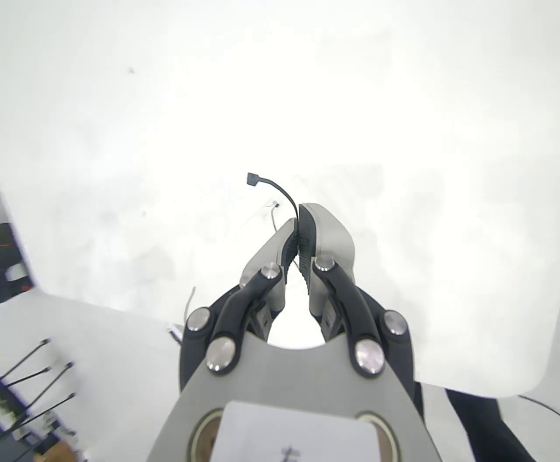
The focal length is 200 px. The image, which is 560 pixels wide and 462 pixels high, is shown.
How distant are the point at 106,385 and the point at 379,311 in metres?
3.233

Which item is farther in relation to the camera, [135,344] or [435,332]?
[135,344]

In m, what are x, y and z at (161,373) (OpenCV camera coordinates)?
(-1.123, 1.302, 1.614)

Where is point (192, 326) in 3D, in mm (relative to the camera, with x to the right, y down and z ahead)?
(-36, 38, 67)

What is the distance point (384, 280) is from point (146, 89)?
1.291 feet

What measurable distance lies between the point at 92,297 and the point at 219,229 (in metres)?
0.401

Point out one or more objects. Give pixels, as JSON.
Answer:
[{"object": "black zip tie", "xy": [280, 190]}]

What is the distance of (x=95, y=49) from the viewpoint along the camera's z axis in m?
0.276

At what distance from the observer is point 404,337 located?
0.211 ft

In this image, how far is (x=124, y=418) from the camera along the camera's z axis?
201.7cm

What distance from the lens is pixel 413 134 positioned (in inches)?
7.22

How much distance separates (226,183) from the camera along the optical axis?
0.261 meters

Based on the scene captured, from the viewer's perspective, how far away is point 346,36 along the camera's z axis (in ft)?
0.594

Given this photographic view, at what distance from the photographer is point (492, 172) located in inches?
6.73

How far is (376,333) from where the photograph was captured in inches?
2.42

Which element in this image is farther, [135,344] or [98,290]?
[135,344]

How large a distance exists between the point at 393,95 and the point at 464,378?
31.2cm

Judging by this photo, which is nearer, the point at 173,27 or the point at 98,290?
the point at 173,27
